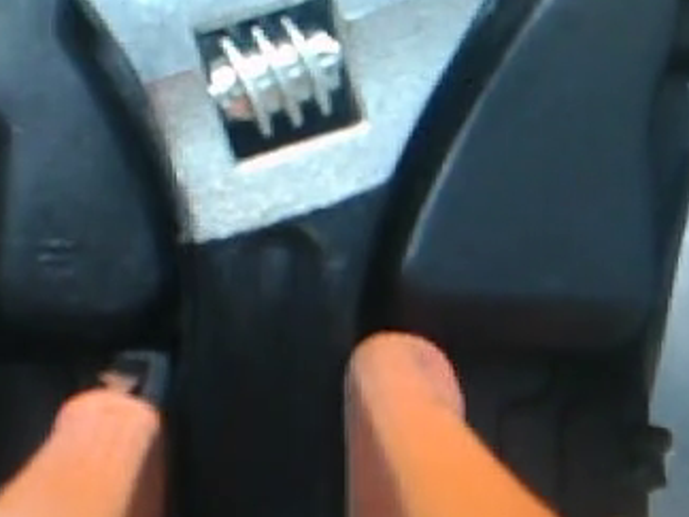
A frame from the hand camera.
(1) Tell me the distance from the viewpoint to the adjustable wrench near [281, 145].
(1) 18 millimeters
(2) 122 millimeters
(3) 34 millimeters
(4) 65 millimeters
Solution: (2)
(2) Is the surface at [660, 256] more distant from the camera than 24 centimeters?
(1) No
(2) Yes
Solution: (1)
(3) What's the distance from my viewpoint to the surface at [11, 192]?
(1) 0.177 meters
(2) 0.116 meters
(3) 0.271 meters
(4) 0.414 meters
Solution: (2)
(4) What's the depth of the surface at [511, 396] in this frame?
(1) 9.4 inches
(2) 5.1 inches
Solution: (2)
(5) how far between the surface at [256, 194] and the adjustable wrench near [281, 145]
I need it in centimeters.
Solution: 0.7 centimeters
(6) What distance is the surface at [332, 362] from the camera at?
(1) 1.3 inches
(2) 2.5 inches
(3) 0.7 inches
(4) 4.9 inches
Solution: (4)
